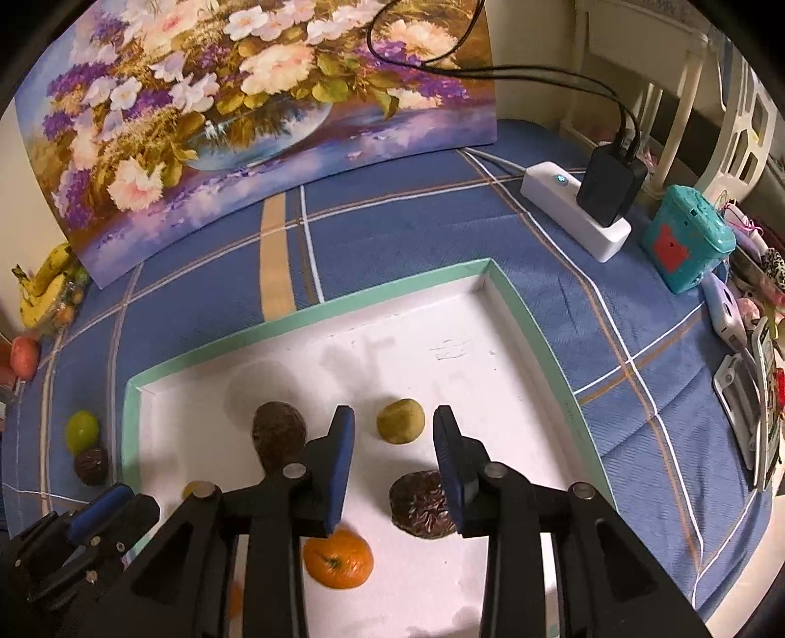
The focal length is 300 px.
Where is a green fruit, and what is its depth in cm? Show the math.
Position in the image: (402, 421)
Opposite edges: (378, 432), (424, 412)
Size in the image = sqrt((424 - 378)**2 + (432 - 412)**2) = 50 px
Real size ~ 2.7 cm
Depth = focal length * real size / size in the image = 300 * 2.7 / 50 = 16.2 cm
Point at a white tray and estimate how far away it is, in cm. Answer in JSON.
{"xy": [437, 337], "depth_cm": 19.4}
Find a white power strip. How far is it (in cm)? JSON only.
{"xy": [549, 187], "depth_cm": 22.9}
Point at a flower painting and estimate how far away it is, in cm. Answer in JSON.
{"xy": [170, 160], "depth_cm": 21.9}
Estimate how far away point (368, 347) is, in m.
0.195
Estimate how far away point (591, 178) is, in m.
0.180
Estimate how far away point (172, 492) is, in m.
0.154
